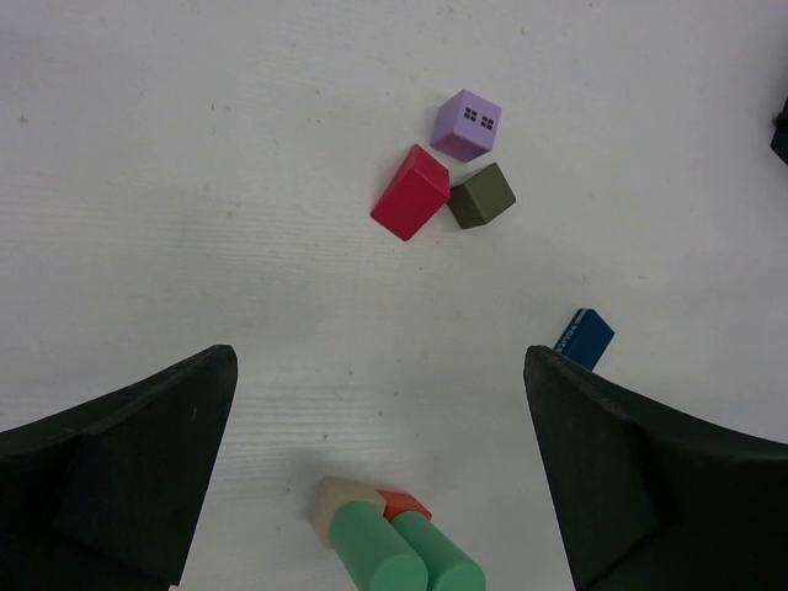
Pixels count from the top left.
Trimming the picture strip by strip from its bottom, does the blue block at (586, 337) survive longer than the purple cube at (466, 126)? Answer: No.
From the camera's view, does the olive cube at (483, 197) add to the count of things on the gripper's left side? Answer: No.
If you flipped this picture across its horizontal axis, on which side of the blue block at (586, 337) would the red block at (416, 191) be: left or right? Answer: Left.
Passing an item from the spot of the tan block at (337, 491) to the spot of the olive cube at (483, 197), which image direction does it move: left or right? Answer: Right.
